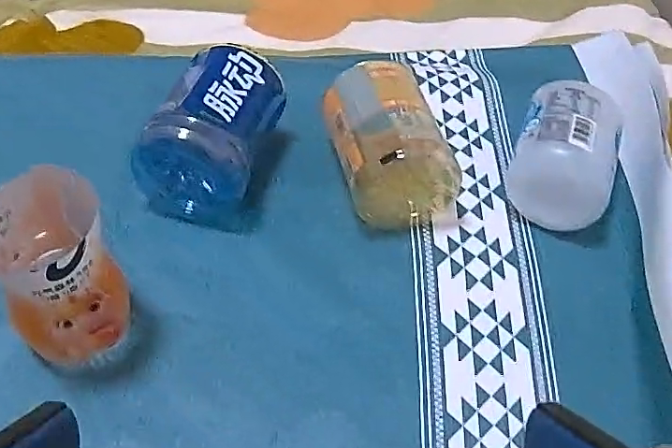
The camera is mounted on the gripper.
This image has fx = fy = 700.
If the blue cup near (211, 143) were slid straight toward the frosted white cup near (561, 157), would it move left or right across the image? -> right
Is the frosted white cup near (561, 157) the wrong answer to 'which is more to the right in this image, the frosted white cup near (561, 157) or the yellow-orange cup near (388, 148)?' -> no
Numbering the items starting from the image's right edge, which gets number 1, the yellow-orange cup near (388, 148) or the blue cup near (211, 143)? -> the yellow-orange cup
